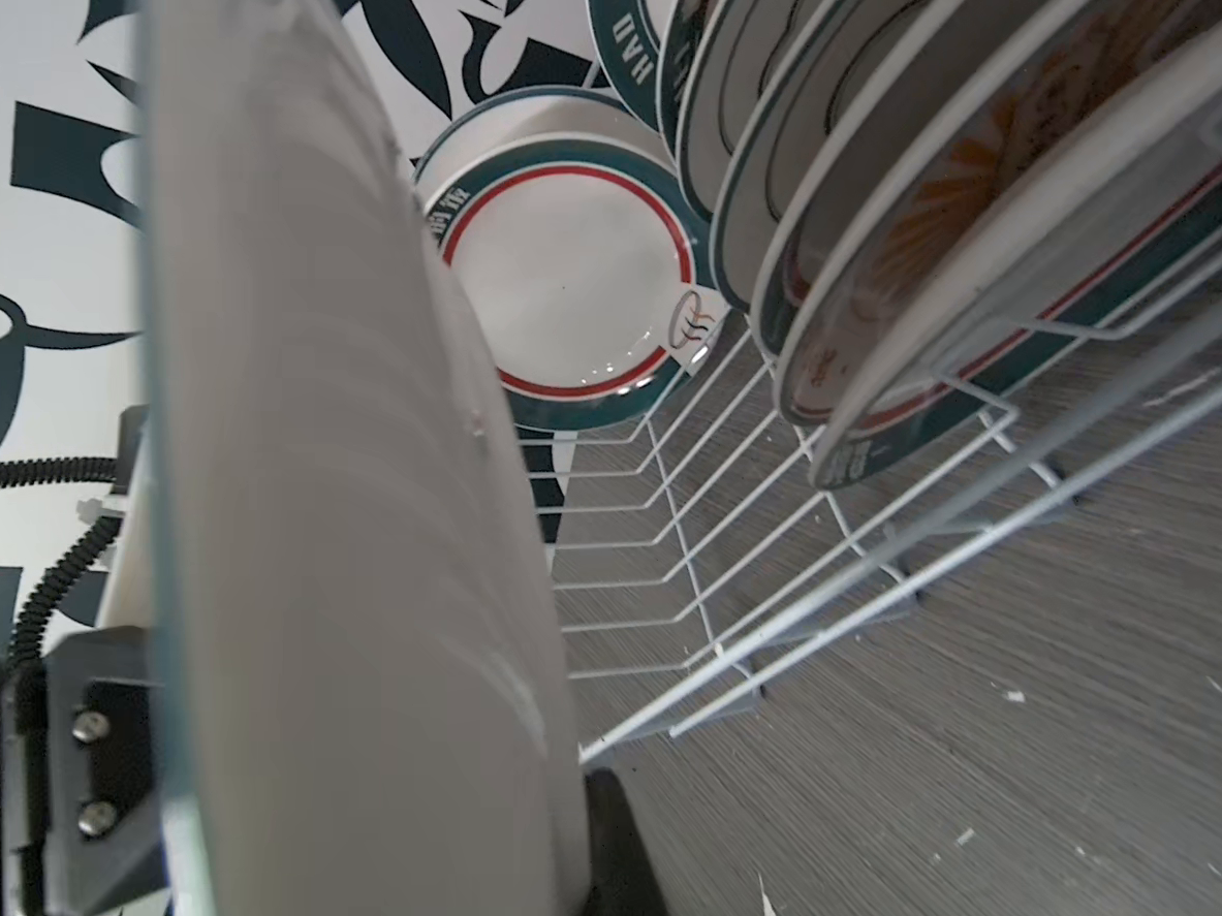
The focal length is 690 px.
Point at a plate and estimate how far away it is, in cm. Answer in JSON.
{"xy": [562, 224], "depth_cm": 40.9}
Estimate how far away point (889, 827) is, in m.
0.30
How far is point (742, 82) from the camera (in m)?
0.23
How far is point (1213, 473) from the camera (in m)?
0.21
